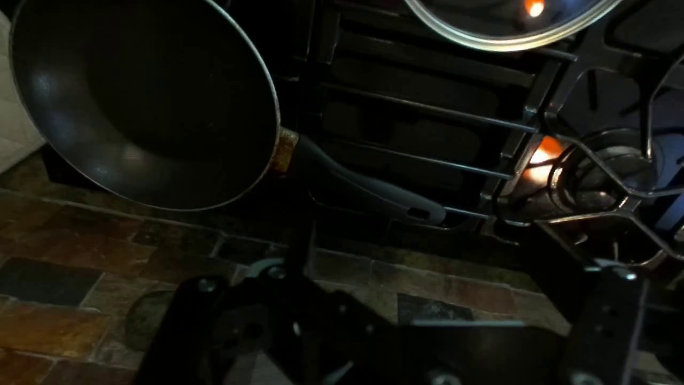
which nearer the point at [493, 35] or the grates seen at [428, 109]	the point at [493, 35]
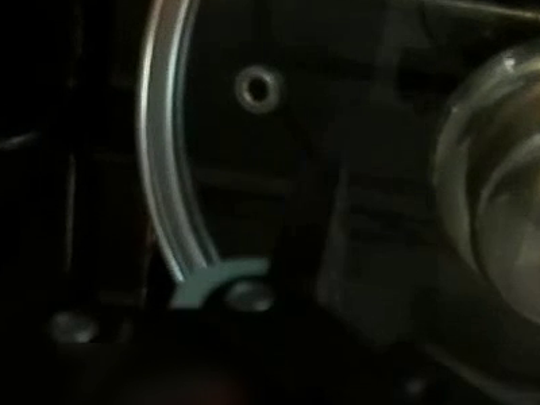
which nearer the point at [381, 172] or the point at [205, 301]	the point at [205, 301]
